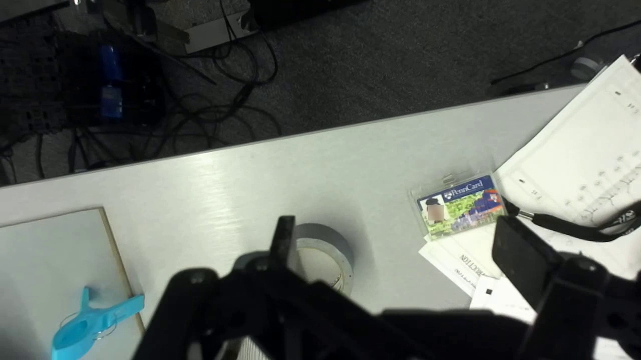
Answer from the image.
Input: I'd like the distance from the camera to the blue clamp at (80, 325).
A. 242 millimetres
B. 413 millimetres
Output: B. 413 millimetres
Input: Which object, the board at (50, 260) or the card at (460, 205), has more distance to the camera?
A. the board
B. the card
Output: A. the board
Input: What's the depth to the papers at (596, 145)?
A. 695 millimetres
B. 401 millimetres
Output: B. 401 millimetres
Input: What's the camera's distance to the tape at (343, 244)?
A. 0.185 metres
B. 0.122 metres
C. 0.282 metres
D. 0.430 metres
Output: D. 0.430 metres
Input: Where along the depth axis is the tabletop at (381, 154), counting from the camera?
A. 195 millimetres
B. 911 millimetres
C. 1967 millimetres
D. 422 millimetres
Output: D. 422 millimetres
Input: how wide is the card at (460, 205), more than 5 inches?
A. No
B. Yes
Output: A. No
